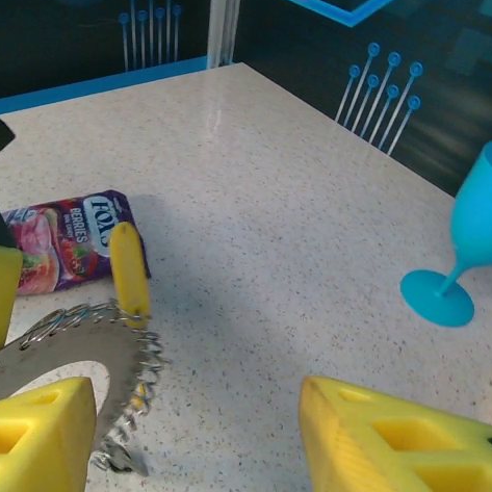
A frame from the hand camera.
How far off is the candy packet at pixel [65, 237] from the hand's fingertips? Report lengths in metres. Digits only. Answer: 0.358
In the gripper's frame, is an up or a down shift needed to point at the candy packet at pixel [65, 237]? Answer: down
